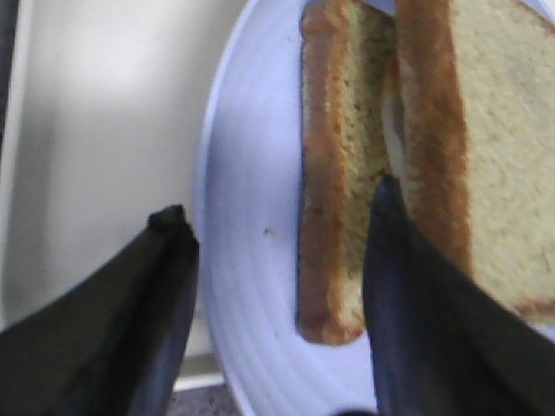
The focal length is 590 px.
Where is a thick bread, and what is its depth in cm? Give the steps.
Pixel: (350, 35)
Opposite edges: (304, 168), (386, 170)
Size in the image = √((386 − 304)² + (170 − 168)²) = 82 px
True size ≈ 2.8 cm
Distance = focal length × true size / size in the image = 590 × 2.8 / 82 = 20.1 cm
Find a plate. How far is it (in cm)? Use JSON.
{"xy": [290, 383], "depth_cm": 18.9}
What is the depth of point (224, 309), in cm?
17.1
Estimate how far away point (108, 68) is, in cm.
18.1
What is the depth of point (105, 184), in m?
0.178
